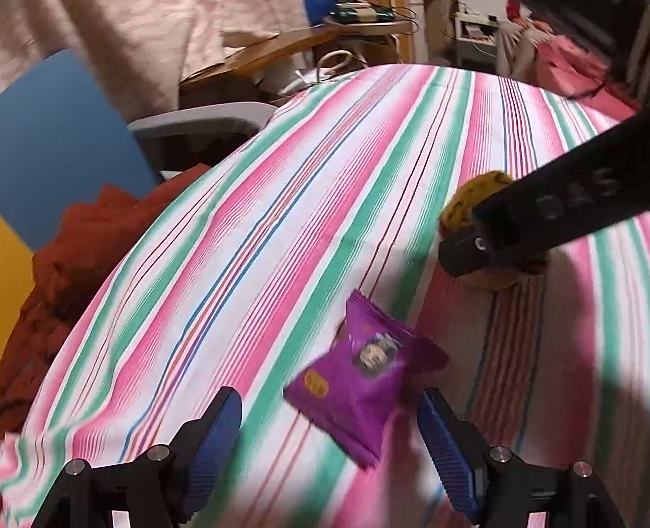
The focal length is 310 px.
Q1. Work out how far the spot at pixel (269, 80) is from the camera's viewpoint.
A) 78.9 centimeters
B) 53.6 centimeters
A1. A)

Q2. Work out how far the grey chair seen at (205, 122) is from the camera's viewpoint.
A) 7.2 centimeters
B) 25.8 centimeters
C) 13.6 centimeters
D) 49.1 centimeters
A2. D)

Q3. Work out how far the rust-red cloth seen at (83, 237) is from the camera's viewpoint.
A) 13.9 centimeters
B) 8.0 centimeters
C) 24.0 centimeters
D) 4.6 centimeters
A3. C)

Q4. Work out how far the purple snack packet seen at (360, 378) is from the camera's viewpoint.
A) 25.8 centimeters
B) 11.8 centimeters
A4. B)

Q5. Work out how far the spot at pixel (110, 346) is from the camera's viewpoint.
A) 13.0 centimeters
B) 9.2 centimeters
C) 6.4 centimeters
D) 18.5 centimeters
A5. D)

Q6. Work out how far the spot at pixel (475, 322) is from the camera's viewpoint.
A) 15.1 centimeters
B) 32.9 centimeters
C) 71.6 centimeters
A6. A)

